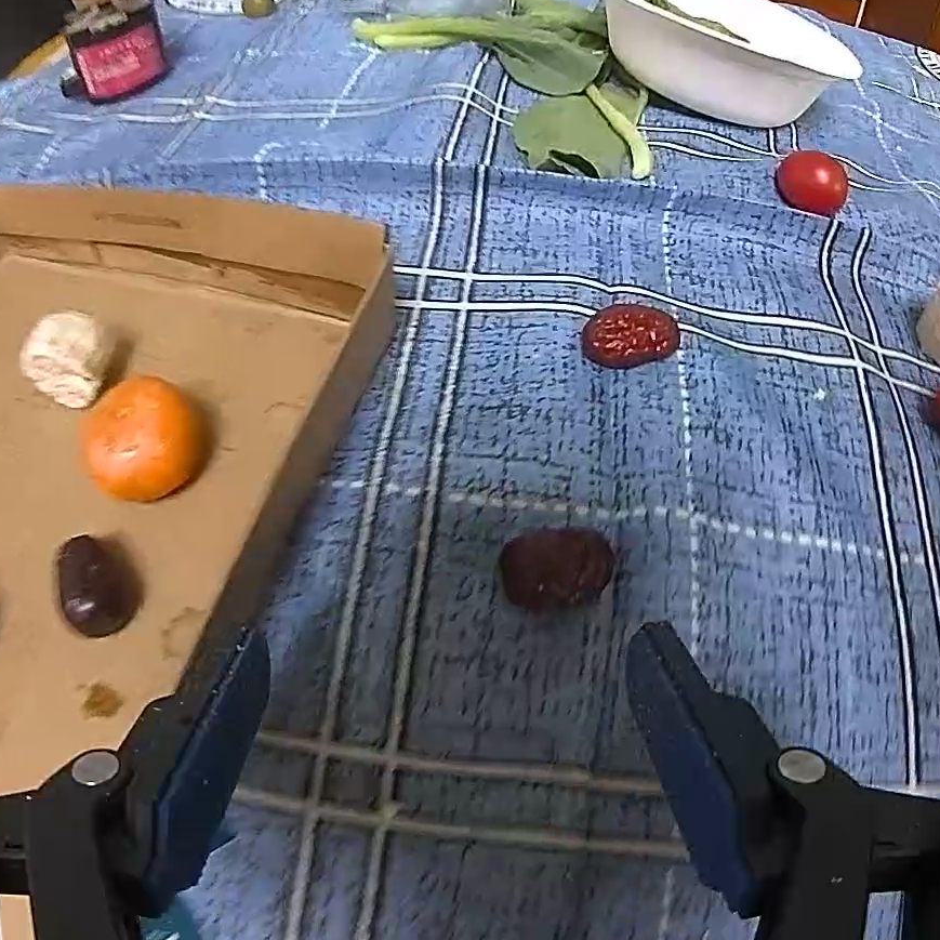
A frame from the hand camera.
- If the photo were flipped vertically, which side would the white bowl at x=762, y=82 be on, left or right?
[a] right [b] left
- [a]
- Which direction, right or left, would a camera pan that heads toward the white bowl at x=762, y=82?
[a] right [b] left
- [a]
- Suppose you stand behind the camera facing the same way. Which shoulder, right or left, is the cardboard tray at x=263, y=306 closer to?
[a] right [b] left
- [b]
